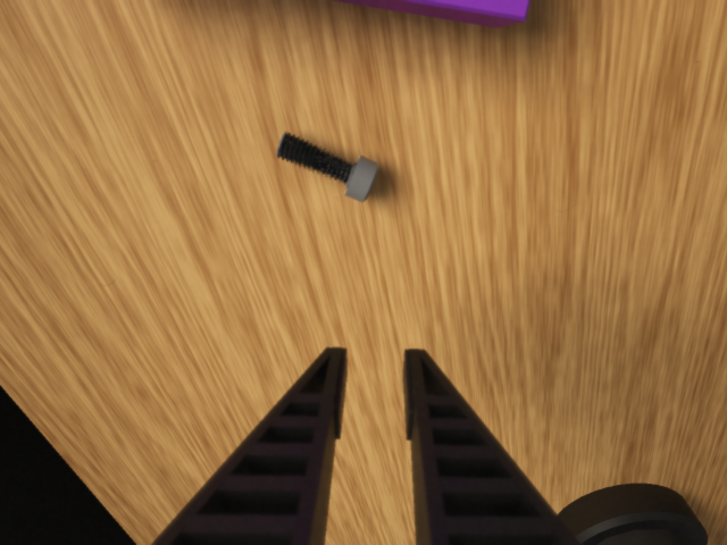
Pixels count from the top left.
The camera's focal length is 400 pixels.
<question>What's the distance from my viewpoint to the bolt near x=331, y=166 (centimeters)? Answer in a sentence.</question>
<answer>Measured from the camera, the bolt near x=331, y=166 is 14.0cm away.</answer>
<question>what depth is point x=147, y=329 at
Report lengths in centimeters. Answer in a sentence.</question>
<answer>The camera sees point x=147, y=329 at a depth of 19.1cm.</answer>
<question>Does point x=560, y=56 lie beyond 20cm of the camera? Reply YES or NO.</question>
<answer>NO.</answer>
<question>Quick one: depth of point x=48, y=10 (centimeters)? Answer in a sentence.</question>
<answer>Point x=48, y=10 is at a depth of 13.3cm.</answer>
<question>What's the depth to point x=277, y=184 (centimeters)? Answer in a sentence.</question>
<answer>The camera is separated from point x=277, y=184 by 15.5cm.</answer>
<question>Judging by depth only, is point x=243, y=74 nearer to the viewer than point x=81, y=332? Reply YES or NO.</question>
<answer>YES.</answer>
